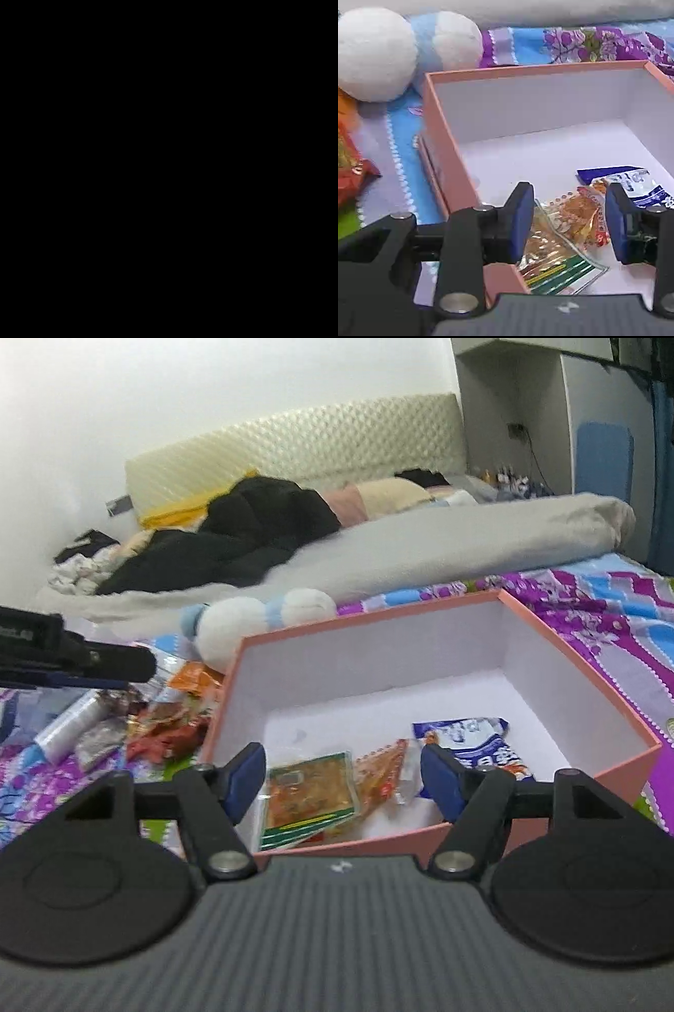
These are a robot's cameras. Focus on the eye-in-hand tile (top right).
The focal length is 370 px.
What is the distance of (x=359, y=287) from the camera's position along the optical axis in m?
0.066

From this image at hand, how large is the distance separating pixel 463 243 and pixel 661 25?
1053 mm

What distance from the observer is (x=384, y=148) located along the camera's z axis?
0.457 m

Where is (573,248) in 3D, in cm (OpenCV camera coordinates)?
(7.0, 8.9, 39.5)

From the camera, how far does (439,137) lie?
367mm

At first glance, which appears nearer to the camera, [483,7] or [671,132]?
[671,132]

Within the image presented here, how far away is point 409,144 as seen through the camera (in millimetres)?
470

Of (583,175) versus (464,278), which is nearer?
(464,278)

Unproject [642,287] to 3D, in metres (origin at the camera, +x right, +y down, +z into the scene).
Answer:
(0.149, 0.141, 0.392)

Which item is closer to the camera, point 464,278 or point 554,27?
point 464,278

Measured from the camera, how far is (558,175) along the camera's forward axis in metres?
0.492

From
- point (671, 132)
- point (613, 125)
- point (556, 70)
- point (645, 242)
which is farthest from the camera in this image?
point (613, 125)

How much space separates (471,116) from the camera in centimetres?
46.1

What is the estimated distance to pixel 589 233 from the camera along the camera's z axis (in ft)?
1.310

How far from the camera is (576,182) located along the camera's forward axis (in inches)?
19.32

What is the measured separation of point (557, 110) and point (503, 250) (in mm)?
433

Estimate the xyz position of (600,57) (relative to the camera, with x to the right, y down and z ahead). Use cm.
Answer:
(18.0, -21.2, 68.4)

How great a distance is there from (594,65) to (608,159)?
0.462ft

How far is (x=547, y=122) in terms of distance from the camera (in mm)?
531

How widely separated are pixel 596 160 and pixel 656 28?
0.611m

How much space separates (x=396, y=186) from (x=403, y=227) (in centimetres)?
34.3

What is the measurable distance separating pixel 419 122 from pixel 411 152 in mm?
57

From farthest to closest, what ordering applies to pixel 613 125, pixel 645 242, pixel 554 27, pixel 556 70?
pixel 554 27 → pixel 613 125 → pixel 556 70 → pixel 645 242
